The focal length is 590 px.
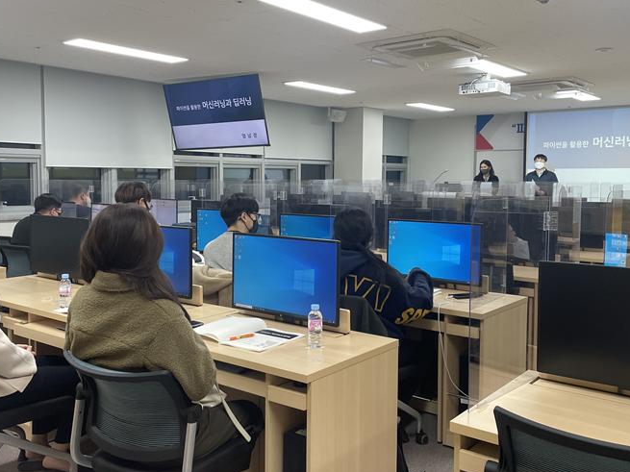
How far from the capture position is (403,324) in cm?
302

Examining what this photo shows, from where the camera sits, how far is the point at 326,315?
2.46 meters

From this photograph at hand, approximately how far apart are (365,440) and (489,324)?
2.16 feet

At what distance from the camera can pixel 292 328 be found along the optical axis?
8.44 ft

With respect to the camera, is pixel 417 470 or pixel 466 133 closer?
pixel 417 470

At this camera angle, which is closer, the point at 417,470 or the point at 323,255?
the point at 323,255

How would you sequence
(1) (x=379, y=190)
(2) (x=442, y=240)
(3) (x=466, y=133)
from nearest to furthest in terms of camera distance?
(2) (x=442, y=240), (1) (x=379, y=190), (3) (x=466, y=133)

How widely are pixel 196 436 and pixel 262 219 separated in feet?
12.8

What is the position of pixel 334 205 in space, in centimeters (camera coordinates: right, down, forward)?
(19, -30, 577)

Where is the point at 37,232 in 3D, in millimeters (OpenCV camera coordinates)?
(-1702, -25, 3653)

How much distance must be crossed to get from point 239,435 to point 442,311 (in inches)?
57.2

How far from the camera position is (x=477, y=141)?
1200 centimetres

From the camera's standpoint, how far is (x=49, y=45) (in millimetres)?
5481

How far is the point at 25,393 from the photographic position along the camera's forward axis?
2406 millimetres

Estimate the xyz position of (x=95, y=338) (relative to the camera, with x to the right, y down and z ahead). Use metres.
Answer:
(-0.68, 0.32, 1.86)

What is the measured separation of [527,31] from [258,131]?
2.98m

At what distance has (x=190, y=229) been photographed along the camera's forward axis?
2827 mm

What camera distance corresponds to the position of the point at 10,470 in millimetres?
2863

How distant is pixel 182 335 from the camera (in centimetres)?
183

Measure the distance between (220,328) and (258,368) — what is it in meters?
0.45

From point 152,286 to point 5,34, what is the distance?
14.0 ft

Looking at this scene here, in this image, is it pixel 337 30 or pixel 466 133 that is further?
pixel 466 133

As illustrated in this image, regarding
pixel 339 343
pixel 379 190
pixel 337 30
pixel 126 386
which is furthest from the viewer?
pixel 379 190
